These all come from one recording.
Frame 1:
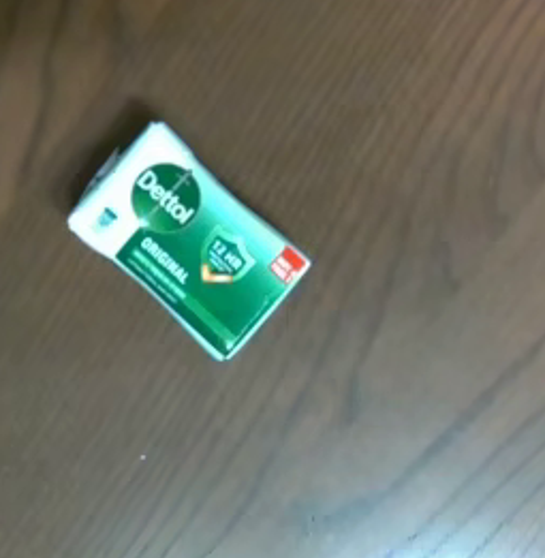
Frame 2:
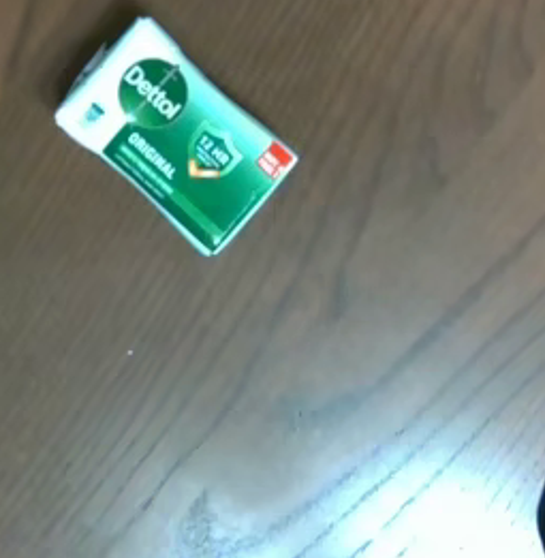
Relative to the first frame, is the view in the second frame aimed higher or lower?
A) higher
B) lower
B
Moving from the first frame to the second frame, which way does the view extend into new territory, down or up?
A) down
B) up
A
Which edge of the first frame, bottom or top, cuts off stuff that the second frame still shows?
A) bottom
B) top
A
